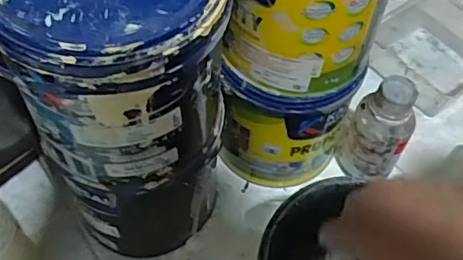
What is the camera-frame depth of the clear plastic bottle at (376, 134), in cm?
68.4
